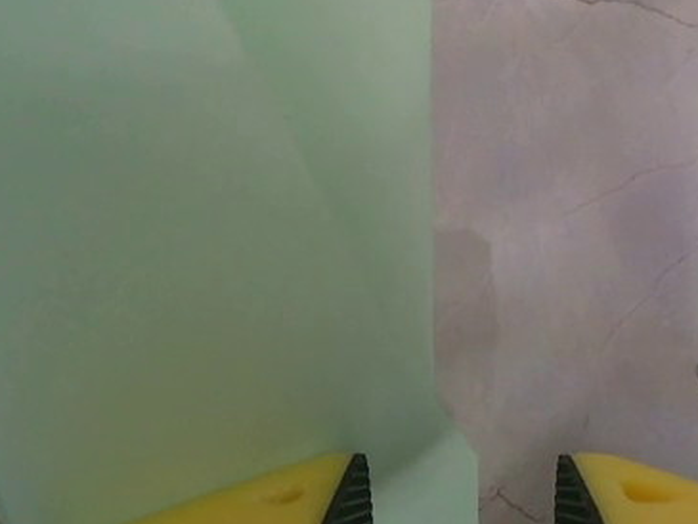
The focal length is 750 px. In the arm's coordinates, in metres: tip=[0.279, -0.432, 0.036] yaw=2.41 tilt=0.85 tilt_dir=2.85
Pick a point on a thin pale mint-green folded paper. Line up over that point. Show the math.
Thin pale mint-green folded paper: pixel (104, 165)
Going straight down, the gripper lands at: (387, 455)
Offset right in the picture ~ -0.035 m
Offset up in the picture ~ 0.042 m
Picture right, in the arm's axes = (cos(yaw), sin(yaw)) = (cos(2.41), sin(2.41)) = (-0.744, 0.668)
Picture up, in the arm's axes = (-sin(yaw), cos(yaw)) = (-0.668, -0.744)
Move = offset right * picture right + offset up * picture up = -0.035 * (-0.744, 0.668) + 0.042 * (-0.668, -0.744) = (-0.002, -0.055) m
Goal = tip + move = (0.279, -0.432) + (-0.002, -0.055) = (0.277, -0.487) m
Length of the move = sqrt((-0.002)**2 + (-0.055)**2) = 0.055 m
Already lined up (within 0.02 m)? 0.055 >= 0.02, so no
